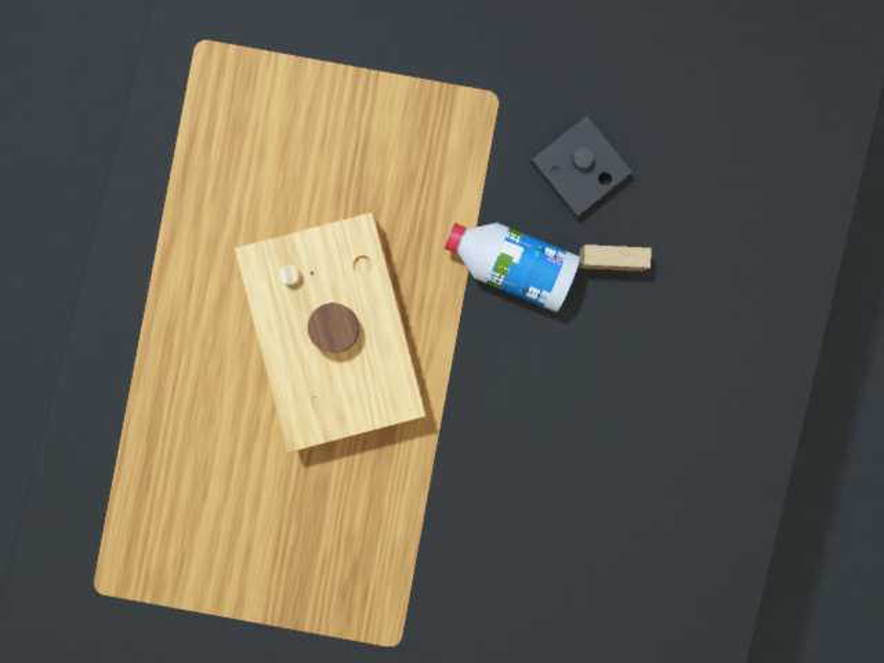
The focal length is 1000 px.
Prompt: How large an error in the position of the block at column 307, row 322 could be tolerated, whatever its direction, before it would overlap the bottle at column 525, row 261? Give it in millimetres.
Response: 63

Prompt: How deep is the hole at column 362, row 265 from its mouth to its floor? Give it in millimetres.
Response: 7

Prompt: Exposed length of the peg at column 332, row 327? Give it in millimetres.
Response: 29

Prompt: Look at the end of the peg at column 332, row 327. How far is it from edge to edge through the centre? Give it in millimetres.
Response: 50

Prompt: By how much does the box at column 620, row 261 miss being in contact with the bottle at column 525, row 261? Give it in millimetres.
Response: 5

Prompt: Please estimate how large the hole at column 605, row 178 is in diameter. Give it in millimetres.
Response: 15

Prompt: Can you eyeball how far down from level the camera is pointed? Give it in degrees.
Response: 89

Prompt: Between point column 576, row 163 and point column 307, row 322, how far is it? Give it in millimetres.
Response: 326

